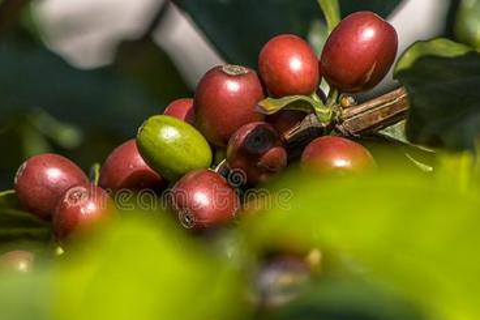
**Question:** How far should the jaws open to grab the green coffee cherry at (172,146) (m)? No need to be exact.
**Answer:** 0.01

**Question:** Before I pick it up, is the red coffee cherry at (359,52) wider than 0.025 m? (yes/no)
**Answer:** no

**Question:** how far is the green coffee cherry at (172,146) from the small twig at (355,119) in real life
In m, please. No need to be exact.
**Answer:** 0.03

